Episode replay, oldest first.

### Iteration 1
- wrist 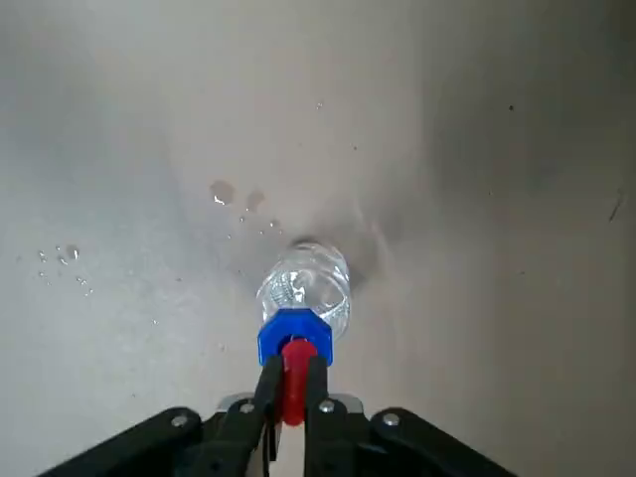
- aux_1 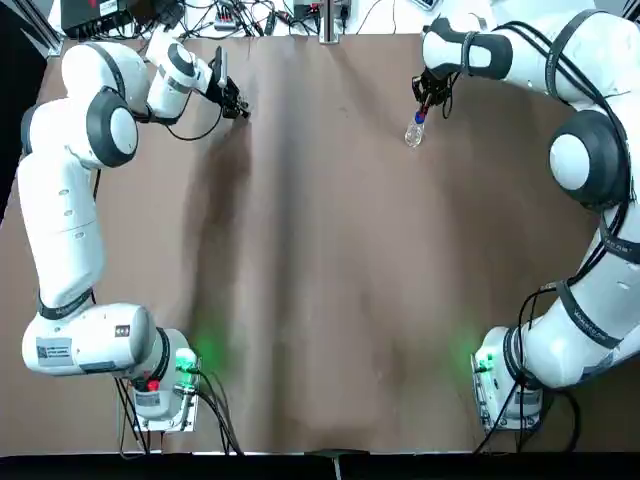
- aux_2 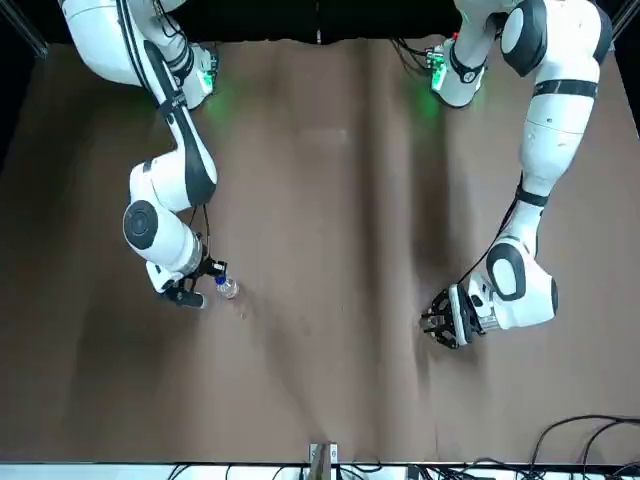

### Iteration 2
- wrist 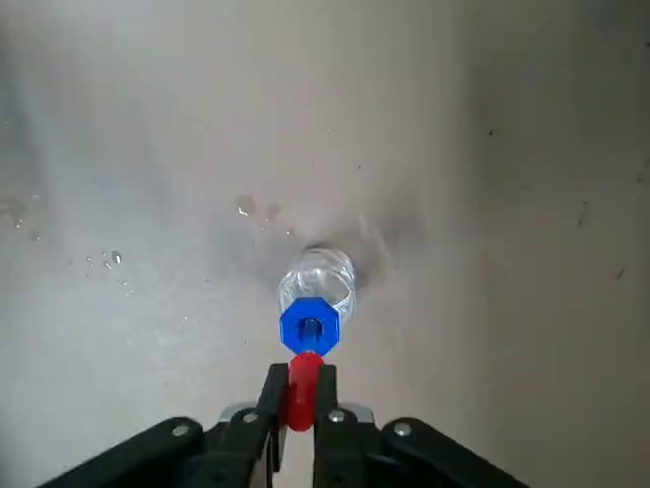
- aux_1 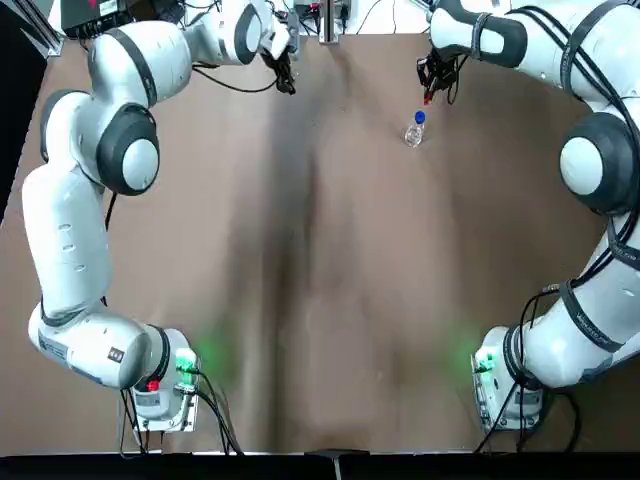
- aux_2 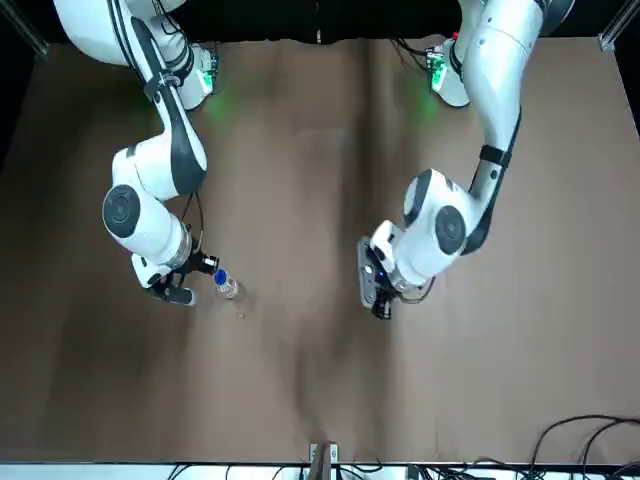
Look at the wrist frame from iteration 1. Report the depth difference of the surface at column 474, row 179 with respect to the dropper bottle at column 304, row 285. 47 mm
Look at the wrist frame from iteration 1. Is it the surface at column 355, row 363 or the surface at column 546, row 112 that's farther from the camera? the surface at column 355, row 363
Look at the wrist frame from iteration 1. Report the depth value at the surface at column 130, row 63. 254 mm
